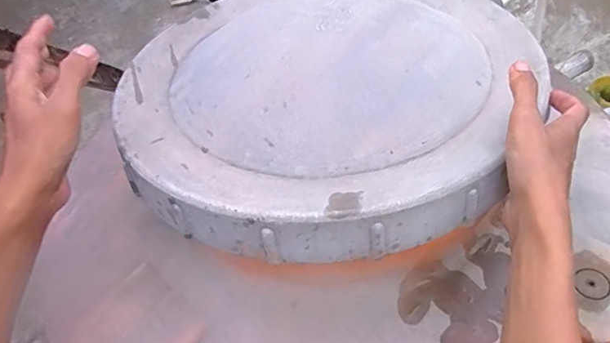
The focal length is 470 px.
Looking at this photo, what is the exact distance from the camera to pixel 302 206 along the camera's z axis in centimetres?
36.4

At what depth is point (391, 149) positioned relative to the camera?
39.6 cm

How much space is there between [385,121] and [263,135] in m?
0.107

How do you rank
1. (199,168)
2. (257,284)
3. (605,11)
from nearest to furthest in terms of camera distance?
(199,168) < (257,284) < (605,11)

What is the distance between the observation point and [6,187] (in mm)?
366

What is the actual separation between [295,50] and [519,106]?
0.207m

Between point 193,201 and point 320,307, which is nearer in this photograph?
point 193,201

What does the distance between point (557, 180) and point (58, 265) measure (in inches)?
20.91

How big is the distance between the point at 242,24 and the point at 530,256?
1.225ft

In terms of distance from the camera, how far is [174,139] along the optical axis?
454 millimetres

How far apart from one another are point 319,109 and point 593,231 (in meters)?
0.340

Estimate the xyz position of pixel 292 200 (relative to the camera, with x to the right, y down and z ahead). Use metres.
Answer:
(-0.009, 0.023, 0.372)

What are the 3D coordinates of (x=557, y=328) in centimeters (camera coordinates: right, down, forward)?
(15.5, 9.7, 26.6)

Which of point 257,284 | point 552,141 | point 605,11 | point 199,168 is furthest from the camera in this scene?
point 605,11

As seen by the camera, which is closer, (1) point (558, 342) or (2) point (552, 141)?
(1) point (558, 342)

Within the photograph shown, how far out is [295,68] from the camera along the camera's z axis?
432 mm

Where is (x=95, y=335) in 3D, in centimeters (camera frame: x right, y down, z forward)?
(-20.7, 16.4, 47.7)

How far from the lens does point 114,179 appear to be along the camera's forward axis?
626 mm

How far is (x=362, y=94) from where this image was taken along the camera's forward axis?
16.22 inches

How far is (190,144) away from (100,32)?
2.496m

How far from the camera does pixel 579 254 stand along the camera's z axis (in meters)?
0.451

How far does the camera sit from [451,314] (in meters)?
0.428
